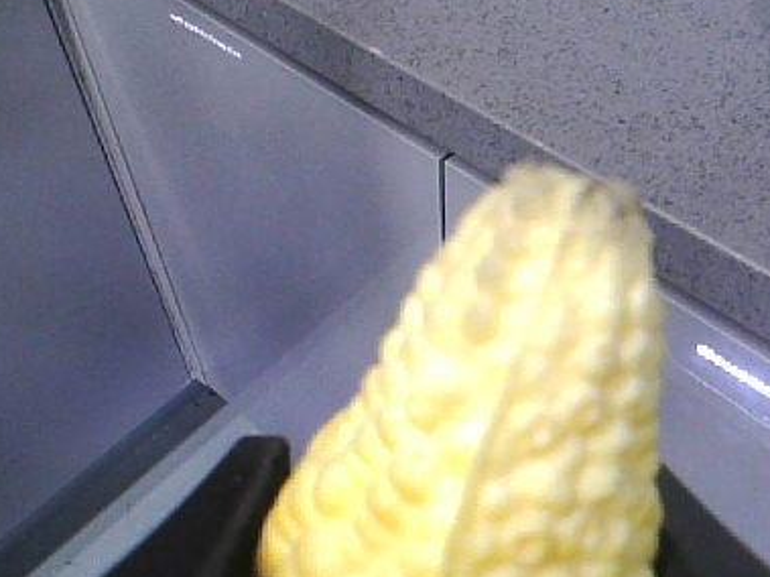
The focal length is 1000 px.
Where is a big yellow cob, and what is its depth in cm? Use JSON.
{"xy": [460, 545], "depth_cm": 7.9}
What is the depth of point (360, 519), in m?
0.08
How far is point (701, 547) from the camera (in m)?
0.09
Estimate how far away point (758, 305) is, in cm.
45.3
